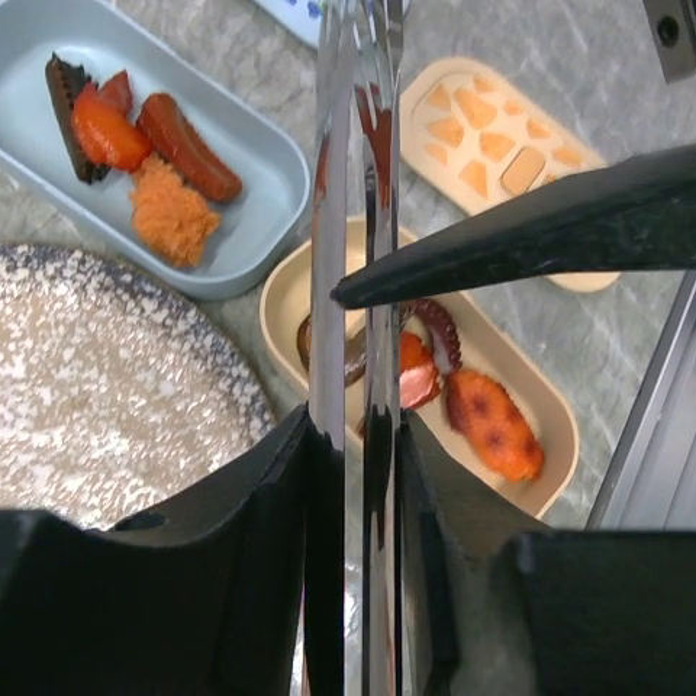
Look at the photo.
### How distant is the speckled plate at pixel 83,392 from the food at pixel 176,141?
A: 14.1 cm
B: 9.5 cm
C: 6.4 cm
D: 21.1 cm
A: 14.1 cm

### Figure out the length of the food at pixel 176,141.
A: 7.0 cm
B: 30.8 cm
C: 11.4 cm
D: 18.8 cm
A: 7.0 cm

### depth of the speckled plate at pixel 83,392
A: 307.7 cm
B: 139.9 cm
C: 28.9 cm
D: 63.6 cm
C: 28.9 cm

